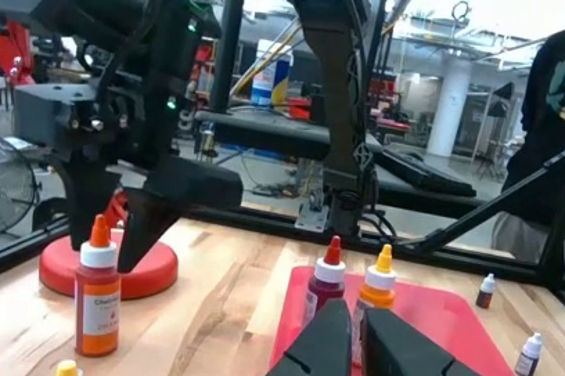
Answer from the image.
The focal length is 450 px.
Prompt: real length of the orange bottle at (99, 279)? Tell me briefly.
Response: close to 0.119 m

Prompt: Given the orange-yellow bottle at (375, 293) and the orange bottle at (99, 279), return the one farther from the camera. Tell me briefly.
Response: That would be the orange-yellow bottle.

